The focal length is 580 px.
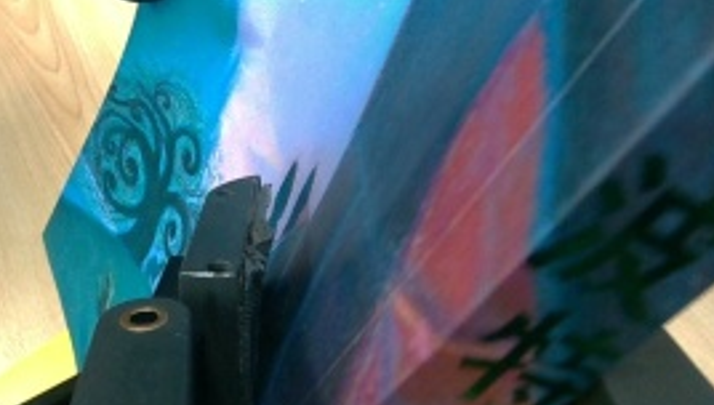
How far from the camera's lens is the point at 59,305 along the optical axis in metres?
0.245

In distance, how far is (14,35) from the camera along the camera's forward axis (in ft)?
1.070

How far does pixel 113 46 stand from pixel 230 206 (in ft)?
0.878

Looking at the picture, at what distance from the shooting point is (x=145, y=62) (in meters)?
0.175

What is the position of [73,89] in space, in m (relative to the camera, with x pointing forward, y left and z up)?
(0.302, 0.157, 0.063)

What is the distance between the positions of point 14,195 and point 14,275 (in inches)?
1.75

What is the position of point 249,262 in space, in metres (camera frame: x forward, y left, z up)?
(0.084, 0.016, -0.009)

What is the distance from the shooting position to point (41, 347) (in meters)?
0.235

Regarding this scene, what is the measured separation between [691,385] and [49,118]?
0.313m

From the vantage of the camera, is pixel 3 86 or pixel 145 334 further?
pixel 3 86

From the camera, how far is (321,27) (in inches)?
5.00

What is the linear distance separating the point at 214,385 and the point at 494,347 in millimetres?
36

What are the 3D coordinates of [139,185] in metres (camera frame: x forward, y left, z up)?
(0.184, 0.072, 0.006)

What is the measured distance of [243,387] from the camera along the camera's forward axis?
0.255 ft

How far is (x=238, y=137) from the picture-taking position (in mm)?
149

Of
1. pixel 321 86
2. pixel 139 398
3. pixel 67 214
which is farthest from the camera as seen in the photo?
pixel 67 214

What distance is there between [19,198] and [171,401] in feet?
0.871

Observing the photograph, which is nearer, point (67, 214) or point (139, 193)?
point (139, 193)

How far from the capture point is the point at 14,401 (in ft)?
0.749

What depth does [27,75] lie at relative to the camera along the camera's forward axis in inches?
12.22

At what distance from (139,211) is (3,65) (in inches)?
8.10

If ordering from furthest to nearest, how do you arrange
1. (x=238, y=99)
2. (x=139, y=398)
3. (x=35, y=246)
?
(x=35, y=246) > (x=238, y=99) > (x=139, y=398)
